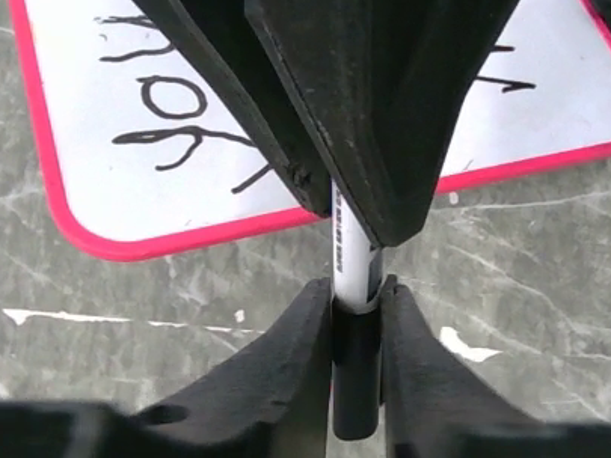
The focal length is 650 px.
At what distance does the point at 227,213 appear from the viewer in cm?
24.2

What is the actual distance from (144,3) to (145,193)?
15.5cm

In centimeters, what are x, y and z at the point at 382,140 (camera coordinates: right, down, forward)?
(1.1, -1.3, 9.2)

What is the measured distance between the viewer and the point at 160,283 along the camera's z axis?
421 millimetres

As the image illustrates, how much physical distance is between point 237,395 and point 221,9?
0.051m

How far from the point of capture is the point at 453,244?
0.355 meters

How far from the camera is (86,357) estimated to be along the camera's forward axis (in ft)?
1.396

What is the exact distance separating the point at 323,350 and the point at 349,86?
0.056 meters

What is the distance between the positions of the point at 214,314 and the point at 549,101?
8.92 inches

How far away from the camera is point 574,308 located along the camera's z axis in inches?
12.62

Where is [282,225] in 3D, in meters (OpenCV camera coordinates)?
(-0.008, -0.001, 0.245)

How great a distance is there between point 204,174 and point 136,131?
1.19 inches

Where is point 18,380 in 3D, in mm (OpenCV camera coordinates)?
(-181, 97, 440)

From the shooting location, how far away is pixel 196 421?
0.076 metres

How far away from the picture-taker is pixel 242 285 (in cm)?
39.8

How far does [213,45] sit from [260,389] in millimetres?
47

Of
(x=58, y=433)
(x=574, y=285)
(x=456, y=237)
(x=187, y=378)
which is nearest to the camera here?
(x=58, y=433)

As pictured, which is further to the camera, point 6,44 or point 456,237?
point 6,44

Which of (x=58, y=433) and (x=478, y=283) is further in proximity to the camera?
(x=478, y=283)

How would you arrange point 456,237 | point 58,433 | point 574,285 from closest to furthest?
point 58,433
point 574,285
point 456,237

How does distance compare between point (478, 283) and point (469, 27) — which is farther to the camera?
point (478, 283)

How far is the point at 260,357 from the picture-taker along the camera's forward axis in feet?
0.327

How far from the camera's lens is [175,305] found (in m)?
0.412
